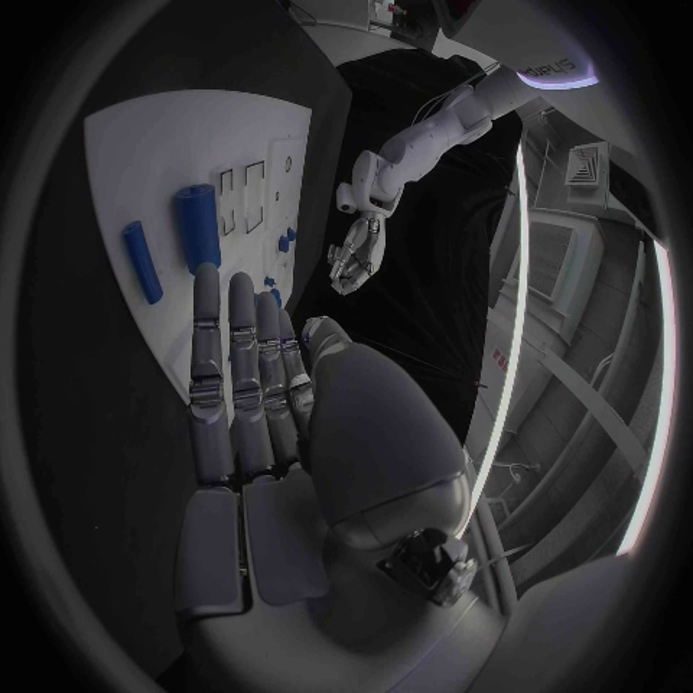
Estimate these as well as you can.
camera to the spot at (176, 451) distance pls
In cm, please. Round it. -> Approximately 17 centimetres
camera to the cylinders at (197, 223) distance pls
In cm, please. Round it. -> Approximately 12 centimetres
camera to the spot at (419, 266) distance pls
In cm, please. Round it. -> Approximately 94 centimetres
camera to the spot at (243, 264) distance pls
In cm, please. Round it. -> Approximately 25 centimetres
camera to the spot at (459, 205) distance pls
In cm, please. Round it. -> Approximately 94 centimetres
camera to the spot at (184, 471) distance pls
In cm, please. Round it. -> Approximately 19 centimetres
